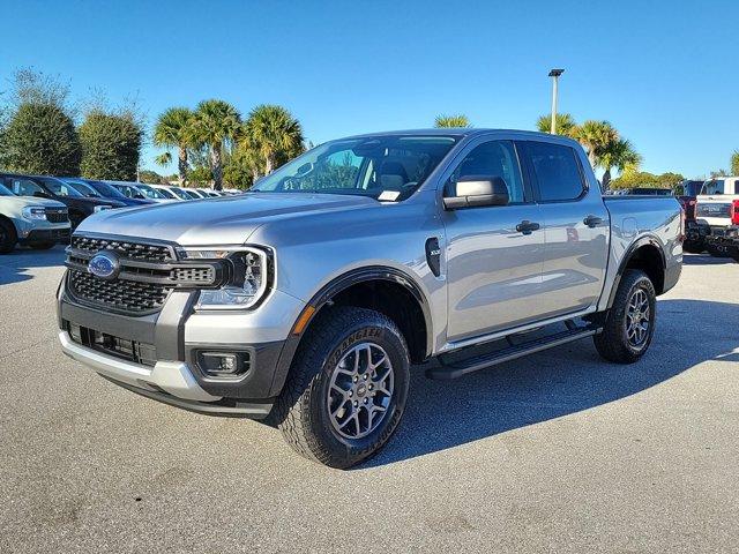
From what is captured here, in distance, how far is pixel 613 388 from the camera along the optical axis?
5000 millimetres

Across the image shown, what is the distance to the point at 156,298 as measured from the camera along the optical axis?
3.14 meters

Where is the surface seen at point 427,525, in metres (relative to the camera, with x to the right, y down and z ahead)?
(0.26, 1.10, 2.89)

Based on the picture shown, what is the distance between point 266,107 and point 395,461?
38.0 m

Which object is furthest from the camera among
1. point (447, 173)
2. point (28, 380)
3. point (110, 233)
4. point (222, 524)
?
point (28, 380)

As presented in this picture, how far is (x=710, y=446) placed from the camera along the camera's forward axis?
12.7 ft

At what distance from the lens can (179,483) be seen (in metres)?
3.26

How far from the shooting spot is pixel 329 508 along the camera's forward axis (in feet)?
9.96

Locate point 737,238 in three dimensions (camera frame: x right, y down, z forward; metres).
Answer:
(7.74, -0.81, 13.79)

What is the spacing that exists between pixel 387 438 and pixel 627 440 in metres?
1.49

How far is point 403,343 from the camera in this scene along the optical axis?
11.9 ft

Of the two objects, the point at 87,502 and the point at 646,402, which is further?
the point at 646,402

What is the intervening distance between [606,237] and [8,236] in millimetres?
12054

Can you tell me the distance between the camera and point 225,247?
10.00 ft

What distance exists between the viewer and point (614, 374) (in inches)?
212

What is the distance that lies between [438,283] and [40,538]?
2305 mm

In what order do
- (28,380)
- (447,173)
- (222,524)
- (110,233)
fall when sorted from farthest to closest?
(28,380) → (447,173) → (110,233) → (222,524)

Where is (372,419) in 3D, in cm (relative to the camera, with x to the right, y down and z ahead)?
(2, 78, 358)

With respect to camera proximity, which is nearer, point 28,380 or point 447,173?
point 447,173

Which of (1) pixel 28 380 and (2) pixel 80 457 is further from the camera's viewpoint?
(1) pixel 28 380

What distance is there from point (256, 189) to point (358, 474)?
2.30 metres

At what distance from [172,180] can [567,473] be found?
7610cm

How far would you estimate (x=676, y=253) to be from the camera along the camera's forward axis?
244 inches
